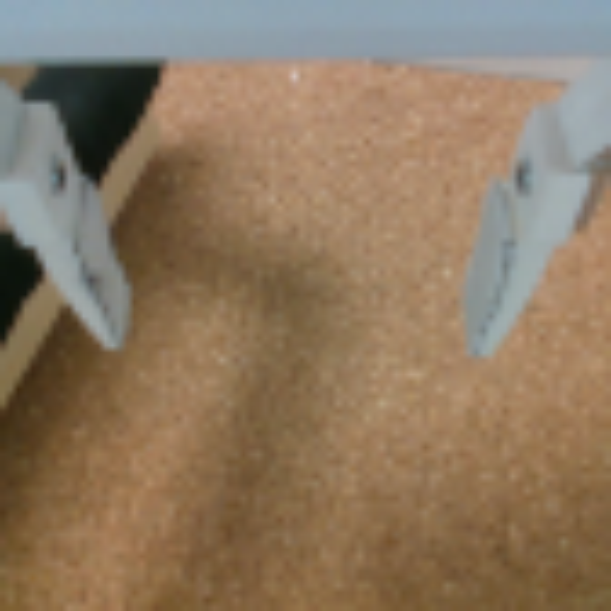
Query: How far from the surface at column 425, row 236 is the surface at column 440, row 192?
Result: Somewhere around 2.9 centimetres.
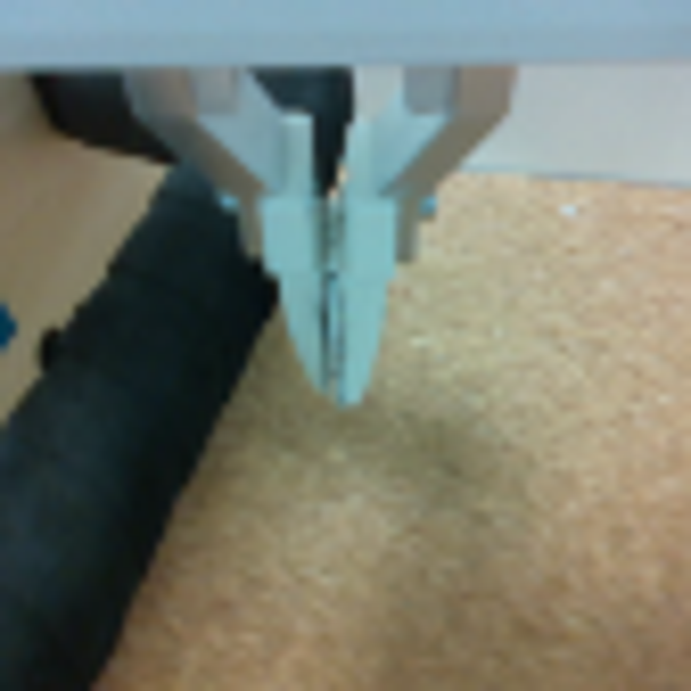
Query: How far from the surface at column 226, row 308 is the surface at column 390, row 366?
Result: Somewhere around 6.8 centimetres.
